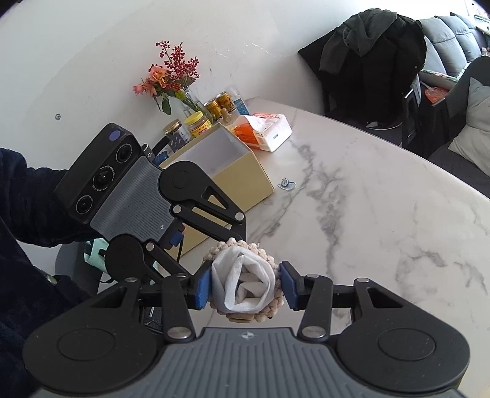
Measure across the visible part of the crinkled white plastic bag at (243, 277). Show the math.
True size ≈ 3.9 cm
Edge pixels: (243, 247), (243, 312)
Apparent size = 312 - 247 = 65 px
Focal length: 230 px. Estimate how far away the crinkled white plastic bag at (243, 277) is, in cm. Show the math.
Depth = focal length * true size / apparent size = 230 * 3.9 / 65 = 13.8 cm
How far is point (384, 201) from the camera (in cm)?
34.2
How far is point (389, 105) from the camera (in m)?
0.812
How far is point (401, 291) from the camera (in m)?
0.241
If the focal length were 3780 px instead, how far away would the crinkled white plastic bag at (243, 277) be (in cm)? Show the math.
Depth = focal length * true size / apparent size = 3780 * 3.9 / 65 = 226.8 cm
